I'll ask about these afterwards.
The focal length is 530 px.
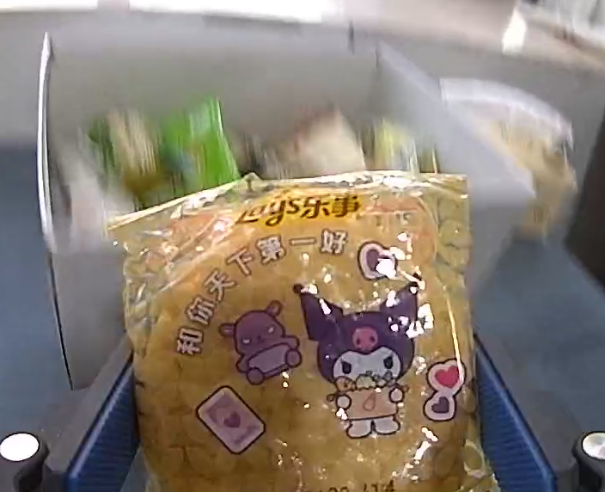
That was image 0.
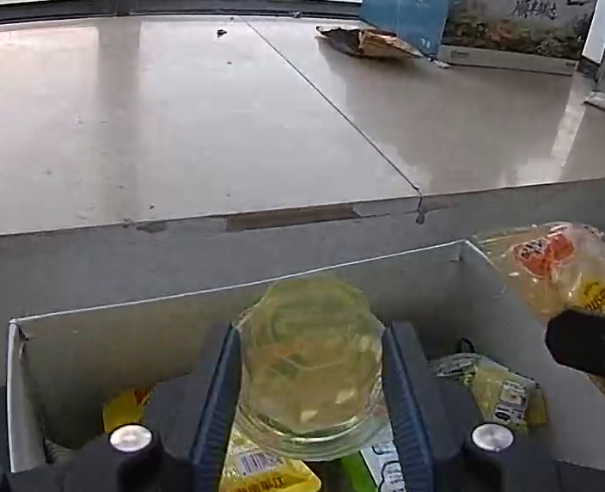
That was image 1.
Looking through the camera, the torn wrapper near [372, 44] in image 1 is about twenty-four inches away.
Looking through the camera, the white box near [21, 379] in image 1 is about nine inches away.
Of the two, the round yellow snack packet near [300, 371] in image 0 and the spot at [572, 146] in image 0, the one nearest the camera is the round yellow snack packet near [300, 371] in image 0.
